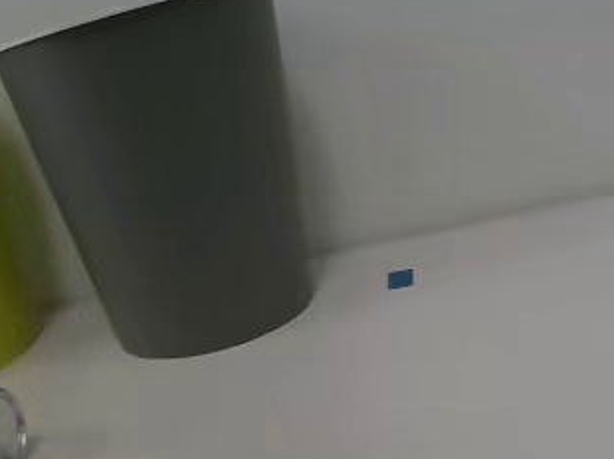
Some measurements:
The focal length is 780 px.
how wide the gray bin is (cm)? 16.5 cm
